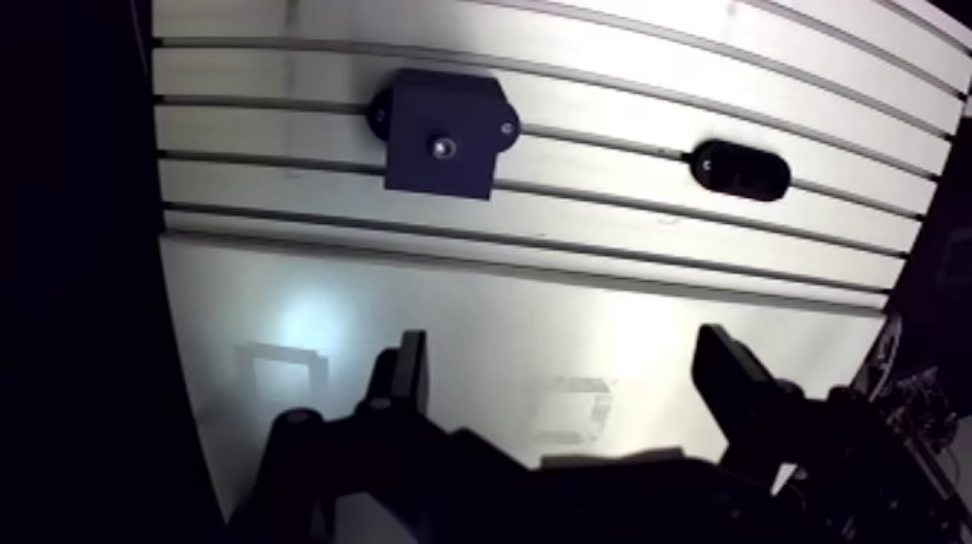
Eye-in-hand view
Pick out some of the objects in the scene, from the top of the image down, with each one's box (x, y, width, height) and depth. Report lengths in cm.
dark purple box: [369, 69, 150, 131]; 35.9 cm
black oval plastic part: [690, 140, 101, 61]; 42.2 cm

